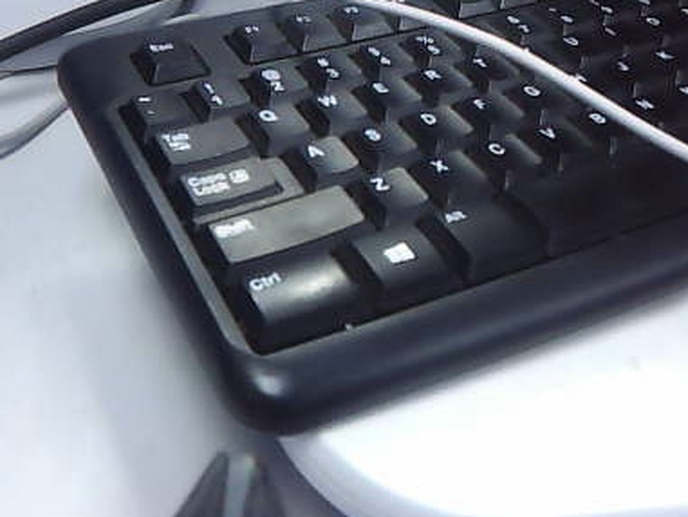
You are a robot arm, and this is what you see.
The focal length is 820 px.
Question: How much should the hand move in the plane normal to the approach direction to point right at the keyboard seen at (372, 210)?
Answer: right 2.2 cm and down 3.4 cm

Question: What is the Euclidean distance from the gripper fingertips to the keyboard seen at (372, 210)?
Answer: approx 11.1 cm

